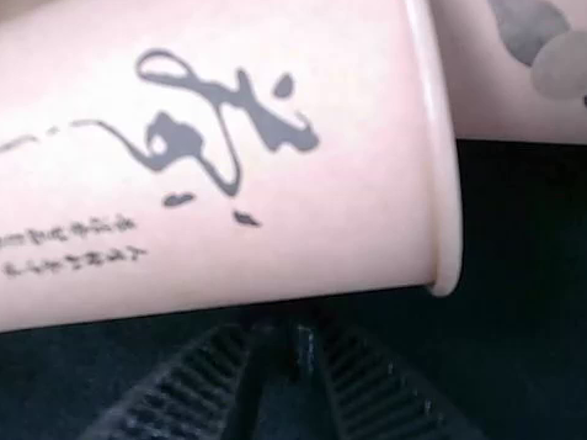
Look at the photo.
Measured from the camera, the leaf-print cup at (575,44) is 97 millimeters away.
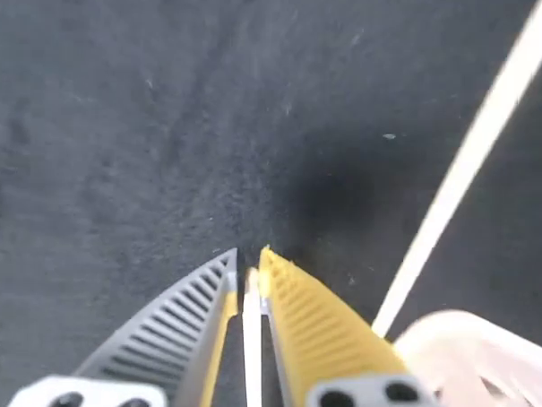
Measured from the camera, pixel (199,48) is 120 millimeters away.
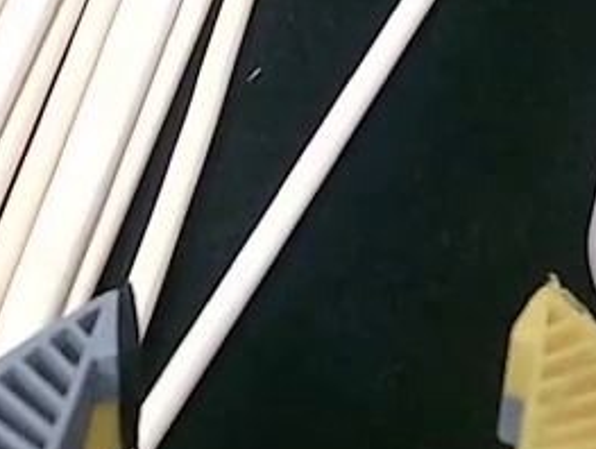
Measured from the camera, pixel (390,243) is 187 millimeters away.
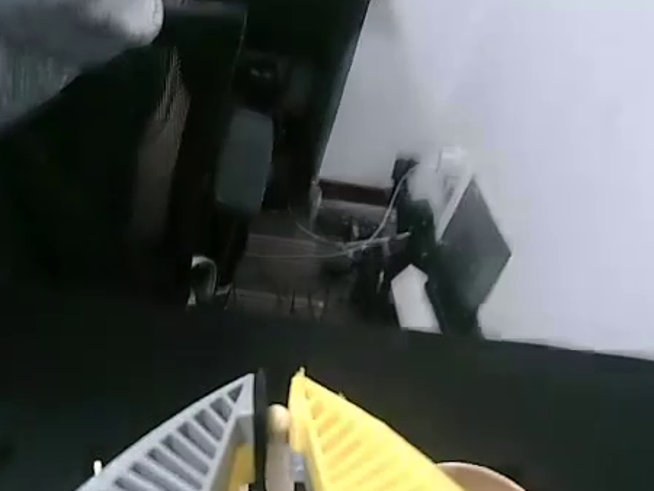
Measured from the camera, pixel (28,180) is 564 millimeters away.
